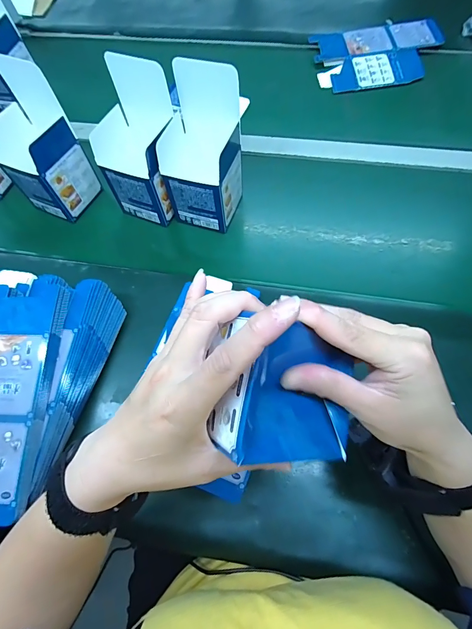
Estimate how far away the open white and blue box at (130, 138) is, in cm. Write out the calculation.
Endpoints: (133, 56), (133, 215)
Real size: about 21.6 cm
Size in the image = 215 - 56 = 159 px
Focal length: about 330 px
Distance = focal length * real size / size in the image = 330 * 21.6 / 159 = 44.8 cm
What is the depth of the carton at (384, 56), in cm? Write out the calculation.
Endpoints: (314, 61), (444, 43)
Real size: about 24.7 cm
Size in the image = sqrt((444 - 314)^2 + (61 - 43)^2) = 131 px
Distance = focal length * real size / size in the image = 330 * 24.7 / 131 = 62.2 cm
